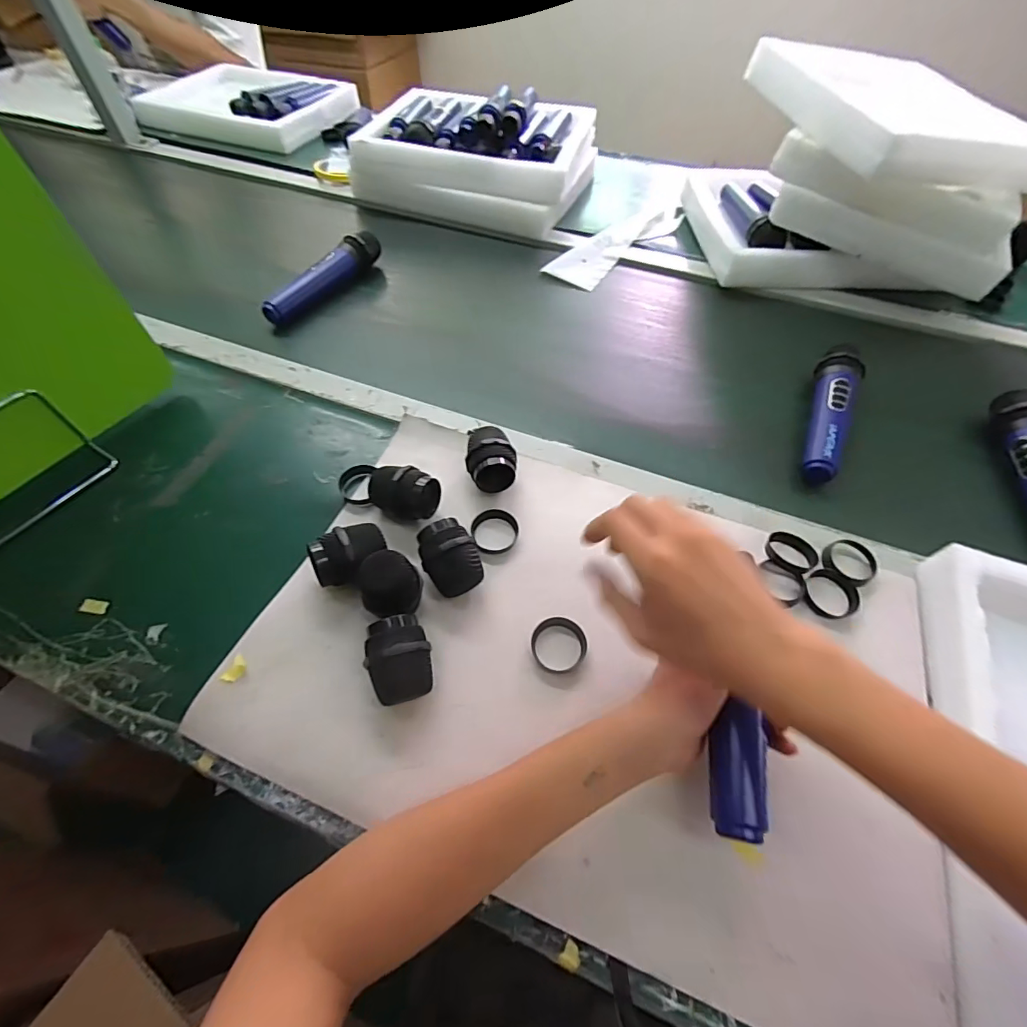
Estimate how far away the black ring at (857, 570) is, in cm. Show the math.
Endpoints: (826, 546), (875, 576)
Real size ≈ 5.2 cm
Size in the image = √((875 - 826)² + (576 - 546)²) = 57 px
Focal length ≈ 480 px
Distance from the camera = focal length · real size / size in the image = 480 · 5.2 / 57 = 43.8 cm
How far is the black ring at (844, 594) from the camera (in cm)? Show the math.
Endpoints: (802, 594), (859, 594)
Real size ≈ 4.9 cm
Size in the image = 859 - 802 = 57 px
Distance from the camera = focal length · real size / size in the image = 480 · 4.9 / 57 = 41.3 cm
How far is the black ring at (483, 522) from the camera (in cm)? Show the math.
Endpoints: (469, 532), (519, 532)
Real size ≈ 4.6 cm
Size in the image = 519 - 469 = 50 px
Distance from the camera = focal length · real size / size in the image = 480 · 4.6 / 50 = 44.2 cm
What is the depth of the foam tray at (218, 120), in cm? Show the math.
Endpoints: (144, 92), (337, 123)
Real size ≈ 41.4 cm
Size in the image = √((337 - 144)² + (123 - 92)²) = 195 px
Distance from the camera = focal length · real size / size in the image = 480 · 41.4 / 195 = 101.9 cm
